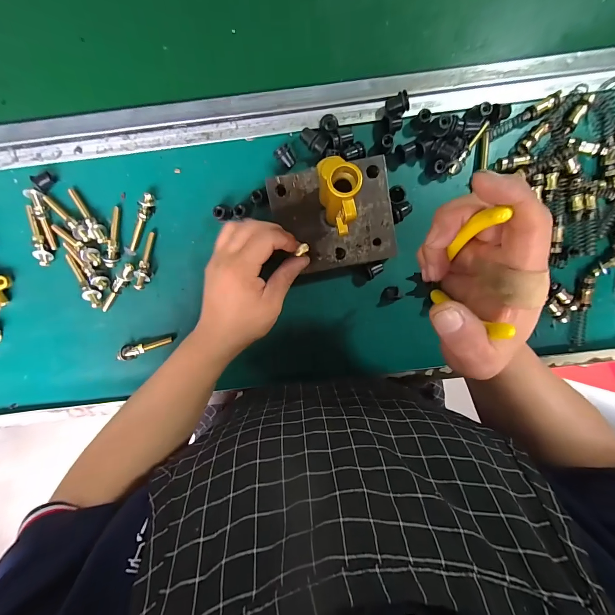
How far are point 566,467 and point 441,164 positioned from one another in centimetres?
28.1

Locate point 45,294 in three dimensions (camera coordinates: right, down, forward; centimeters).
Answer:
(-29.2, -1.5, 34.1)

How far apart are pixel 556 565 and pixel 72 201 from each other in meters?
0.472

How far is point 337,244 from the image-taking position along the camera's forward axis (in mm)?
317

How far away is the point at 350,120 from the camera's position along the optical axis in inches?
12.48

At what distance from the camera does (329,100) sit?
31.5 cm

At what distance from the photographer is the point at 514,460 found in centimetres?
19.9

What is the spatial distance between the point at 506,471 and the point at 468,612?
0.283ft

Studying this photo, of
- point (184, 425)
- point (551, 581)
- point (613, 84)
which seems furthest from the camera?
point (613, 84)

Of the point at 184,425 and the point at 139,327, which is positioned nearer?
the point at 184,425

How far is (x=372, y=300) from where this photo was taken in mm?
354

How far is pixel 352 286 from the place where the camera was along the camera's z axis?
351 millimetres

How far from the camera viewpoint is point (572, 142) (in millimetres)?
313

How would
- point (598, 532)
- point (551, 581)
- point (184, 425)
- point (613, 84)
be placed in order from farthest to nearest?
point (613, 84) → point (184, 425) → point (598, 532) → point (551, 581)

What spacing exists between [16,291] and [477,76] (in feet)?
1.785

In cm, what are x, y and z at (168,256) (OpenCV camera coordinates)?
(-15.3, -5.6, 33.8)

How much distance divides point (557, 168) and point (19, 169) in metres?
0.552

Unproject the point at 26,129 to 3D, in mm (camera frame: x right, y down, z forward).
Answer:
(-284, -179, 311)

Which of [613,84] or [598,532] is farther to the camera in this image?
[613,84]

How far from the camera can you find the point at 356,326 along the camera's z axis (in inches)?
14.06

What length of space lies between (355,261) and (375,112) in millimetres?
151

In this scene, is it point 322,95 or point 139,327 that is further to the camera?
point 139,327

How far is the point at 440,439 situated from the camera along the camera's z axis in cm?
20.1
